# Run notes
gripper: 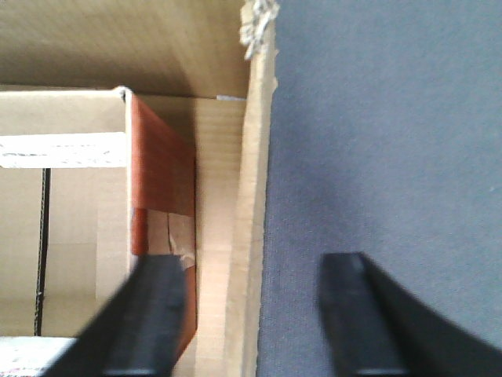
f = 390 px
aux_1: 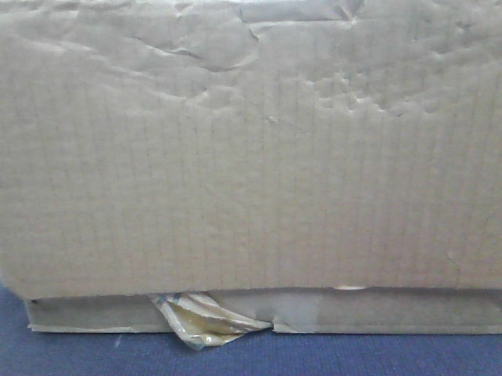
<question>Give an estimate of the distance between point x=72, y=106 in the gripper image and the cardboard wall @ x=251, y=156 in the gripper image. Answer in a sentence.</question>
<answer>The real-world distance between point x=72, y=106 in the gripper image and the cardboard wall @ x=251, y=156 in the gripper image is approximately 11.3 cm.</answer>
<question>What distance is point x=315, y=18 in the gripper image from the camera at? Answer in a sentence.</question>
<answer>Looking through the camera, point x=315, y=18 in the gripper image is about 35.1 cm away.</answer>
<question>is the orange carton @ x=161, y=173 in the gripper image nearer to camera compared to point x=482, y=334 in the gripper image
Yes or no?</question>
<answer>Yes</answer>
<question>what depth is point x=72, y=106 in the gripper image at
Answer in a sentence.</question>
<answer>Along the camera's viewing axis, point x=72, y=106 in the gripper image is 20.1 cm out.</answer>
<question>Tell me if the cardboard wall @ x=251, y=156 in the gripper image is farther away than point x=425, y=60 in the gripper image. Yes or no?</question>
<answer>No</answer>
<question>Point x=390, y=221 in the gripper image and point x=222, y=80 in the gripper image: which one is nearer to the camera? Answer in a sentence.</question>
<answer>For point x=390, y=221 in the gripper image versus point x=222, y=80 in the gripper image, closer to the camera is point x=222, y=80 in the gripper image.</answer>
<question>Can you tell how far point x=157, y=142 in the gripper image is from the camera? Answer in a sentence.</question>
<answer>Point x=157, y=142 in the gripper image is at a depth of 23.0 cm.</answer>
